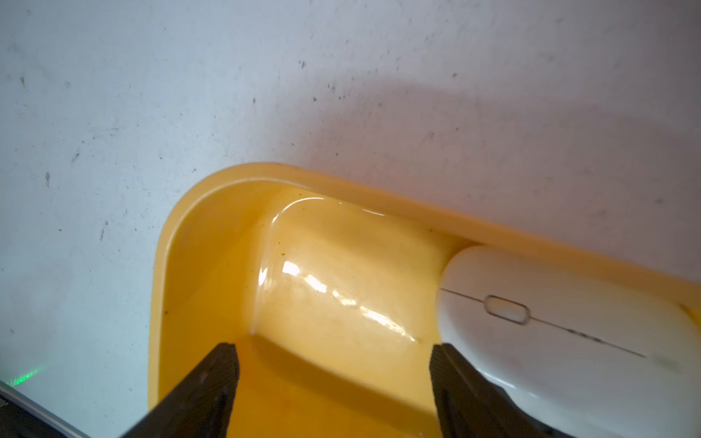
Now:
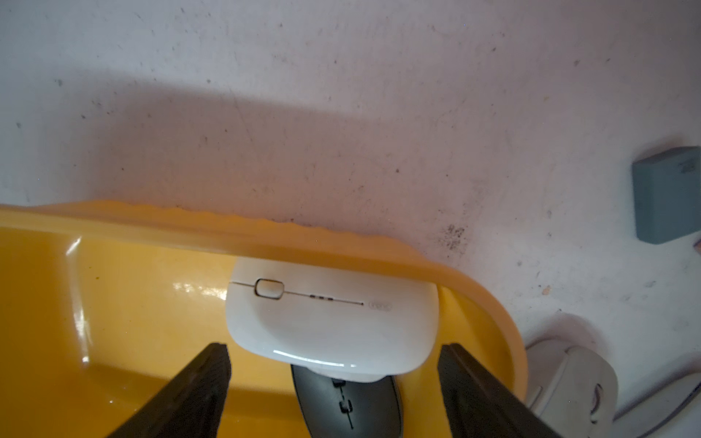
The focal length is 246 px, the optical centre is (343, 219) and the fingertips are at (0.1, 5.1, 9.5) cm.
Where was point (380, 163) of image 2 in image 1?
[636, 187]
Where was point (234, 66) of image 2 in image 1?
[488, 61]
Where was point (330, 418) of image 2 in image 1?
out of view
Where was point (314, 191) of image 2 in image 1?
[540, 207]
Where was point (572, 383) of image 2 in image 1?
out of view
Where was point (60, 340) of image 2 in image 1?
[239, 305]
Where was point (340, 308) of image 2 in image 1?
[611, 354]
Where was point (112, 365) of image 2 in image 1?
[270, 339]
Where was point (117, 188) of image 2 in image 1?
[326, 172]
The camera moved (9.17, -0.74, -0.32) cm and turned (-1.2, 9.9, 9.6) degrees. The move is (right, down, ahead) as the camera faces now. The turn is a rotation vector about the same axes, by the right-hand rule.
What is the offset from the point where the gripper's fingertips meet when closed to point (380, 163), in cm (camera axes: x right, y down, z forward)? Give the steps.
Same point in image 1: (636, 187)
Lens distortion: small
Without the rotation = (636, 187) rotated by (1.2, -9.9, -9.6) degrees = (543, 149)
Disparity in x = 543 - 380 = 163 px
Pixels from centre = 543 - 343 = 200 px
Depth = (focal length * move right - pixels from centre * move ahead) / disparity = (246 * 9.17 - 200 * (-0.32)) / 163 = (2255.82 - (-64)) / 163 = 2319.82 / 163 = 14.2 cm
Right of the camera ~ 2.2 cm
Down from the camera ~ -3.0 cm
From the fingertips = (right, down, depth) - fingertips = (2.2, -3.0, 14.2) - (0.1, 5.1, 9.5) = (2.1, -8.1, 4.7) cm
Is that point where the fingertips would close? no
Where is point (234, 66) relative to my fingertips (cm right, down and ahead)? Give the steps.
Same point in image 1: (488, 61)
Lens distortion: small
Without the rotation = (488, 61) rotated by (1.2, -9.9, -9.6) degrees = (411, 48)
Disparity in x = 411 - 234 = 177 px
Pixels from centre = 411 - 343 = 68 px
Depth = (focal length * move right - pixels from centre * move ahead) / disparity = (246 * 9.17 - 68 * (-0.32)) / 177 = (2255.82 - (-21.76)) / 177 = 2277.58 / 177 = 12.9 cm
Right of the camera ~ -5.7 cm
Down from the camera ~ -7.5 cm
From the fingertips = (right, down, depth) - fingertips = (-5.7, -7.5, 12.9) - (0.1, 5.1, 9.5) = (-5.8, -12.6, 3.4) cm
Is that point where the fingertips would close? no
